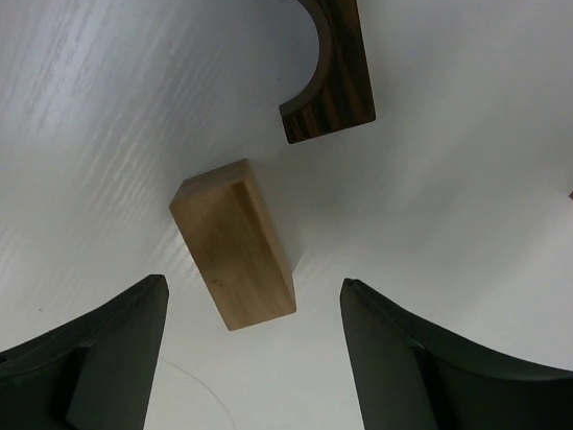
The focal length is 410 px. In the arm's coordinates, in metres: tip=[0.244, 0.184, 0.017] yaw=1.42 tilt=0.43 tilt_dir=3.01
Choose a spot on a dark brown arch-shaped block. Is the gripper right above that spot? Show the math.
Dark brown arch-shaped block: pixel (336, 102)
Where the gripper would land: (249, 281)
Gap right in the picture ≈ 0.029 m
Gap up in the picture ≈ 0.065 m
Picture right, in the arm's axes = (cos(yaw), sin(yaw)) = (cos(1.42), sin(1.42)) = (0.150, 0.989)
Picture up, in the arm's axes = (-sin(yaw), cos(yaw)) = (-0.989, 0.150)
Move = gap right × picture right + gap up × picture up = 0.029 × (0.150, 0.989) + 0.065 × (-0.989, 0.150) = (-0.060, 0.038) m
Target = tip + move = (0.244, 0.184) + (-0.060, 0.038) = (0.184, 0.222) m
Length of the move = √((-0.060)² + 0.038²) = 0.071 m
Lined up (within 0.02 m)? 0.071 ≥ 0.02, so no
